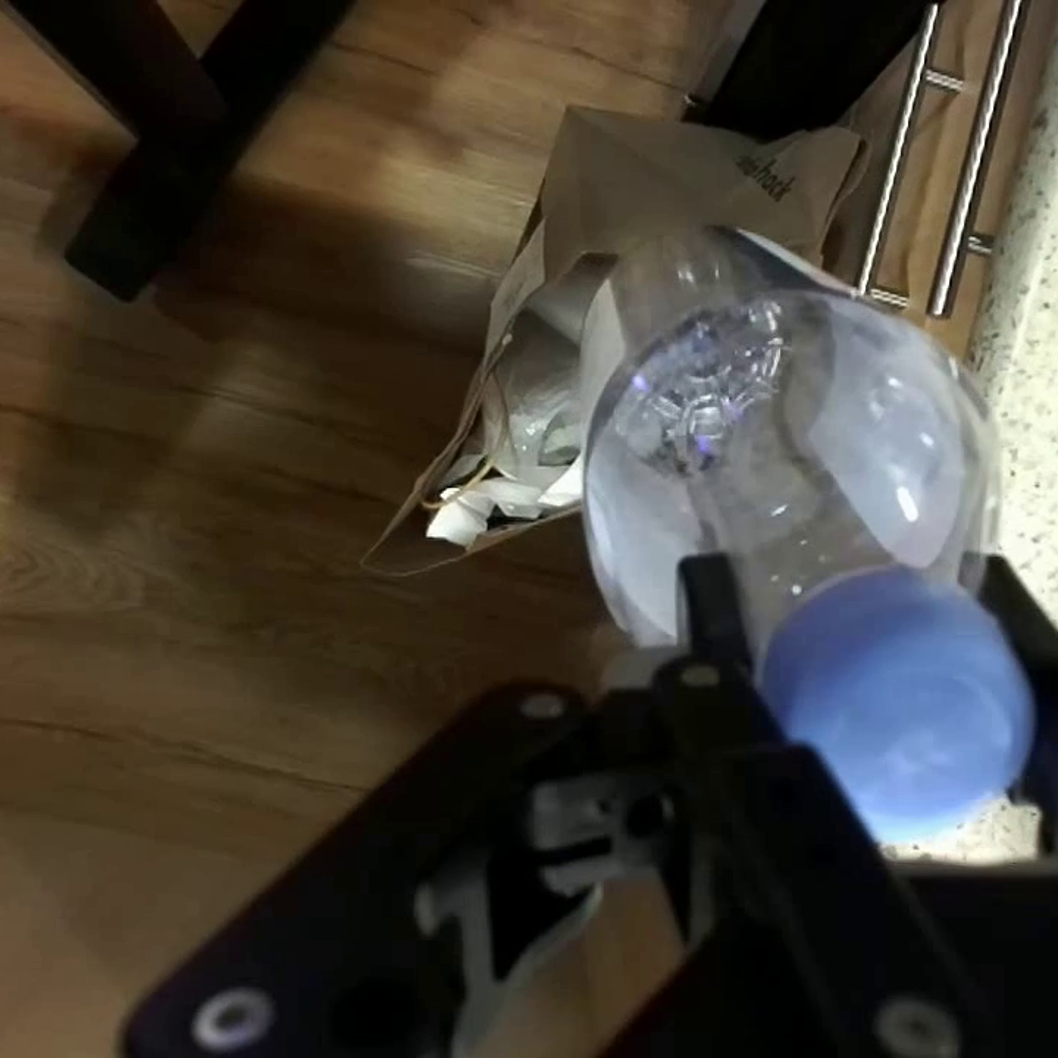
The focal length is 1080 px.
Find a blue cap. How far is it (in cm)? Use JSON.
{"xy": [895, 688], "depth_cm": 13.5}
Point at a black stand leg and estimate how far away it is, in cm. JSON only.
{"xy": [235, 71], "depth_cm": 106.6}
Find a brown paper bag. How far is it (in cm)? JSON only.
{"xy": [647, 174], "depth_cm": 83.0}
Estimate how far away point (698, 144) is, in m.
0.93
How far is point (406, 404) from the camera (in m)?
1.20
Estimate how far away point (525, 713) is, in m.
0.12
